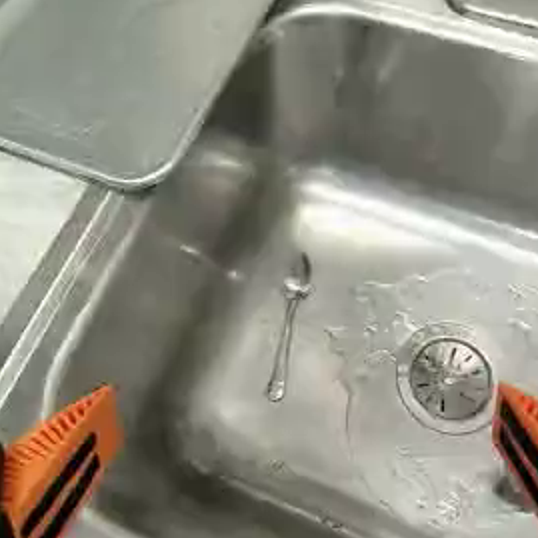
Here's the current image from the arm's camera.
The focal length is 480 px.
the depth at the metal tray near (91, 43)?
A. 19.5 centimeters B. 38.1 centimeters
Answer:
B. 38.1 centimeters
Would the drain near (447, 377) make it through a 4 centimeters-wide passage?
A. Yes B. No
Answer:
B. No
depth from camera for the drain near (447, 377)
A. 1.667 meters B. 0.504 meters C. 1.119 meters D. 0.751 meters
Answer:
B. 0.504 meters
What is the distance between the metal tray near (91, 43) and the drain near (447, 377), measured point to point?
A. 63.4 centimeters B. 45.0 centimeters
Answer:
B. 45.0 centimeters
